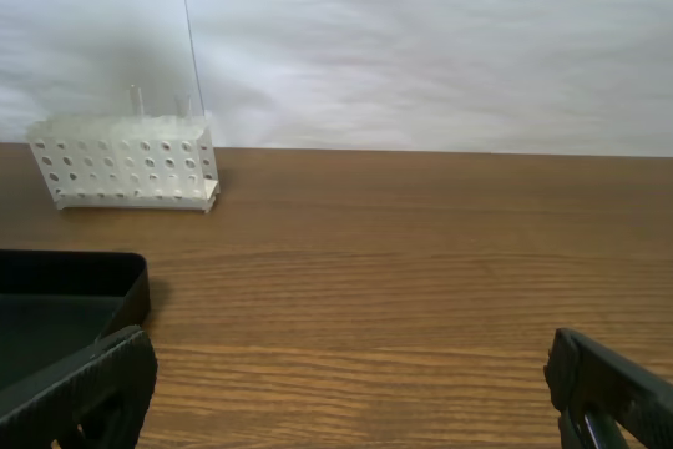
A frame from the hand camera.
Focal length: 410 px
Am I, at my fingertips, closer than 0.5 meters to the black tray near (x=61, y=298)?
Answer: yes
